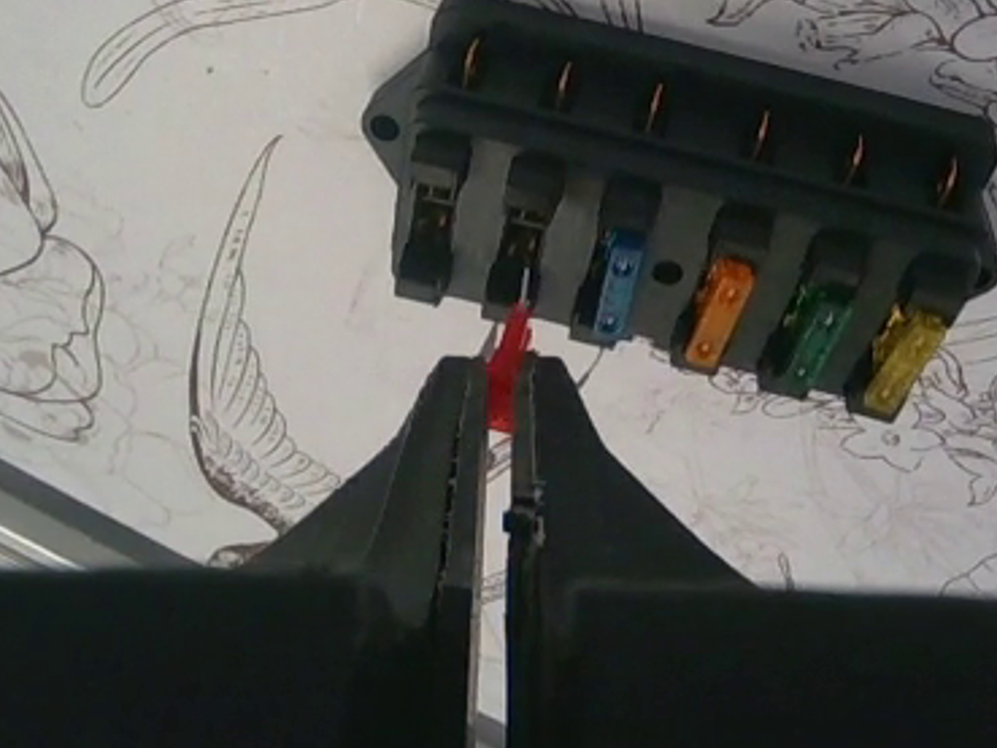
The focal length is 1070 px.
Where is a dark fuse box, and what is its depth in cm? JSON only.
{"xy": [768, 222], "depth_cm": 16.1}
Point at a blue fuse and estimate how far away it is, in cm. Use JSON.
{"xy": [625, 244], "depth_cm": 16.1}
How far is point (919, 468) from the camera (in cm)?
22.9
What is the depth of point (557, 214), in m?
0.170
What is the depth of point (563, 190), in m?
0.167
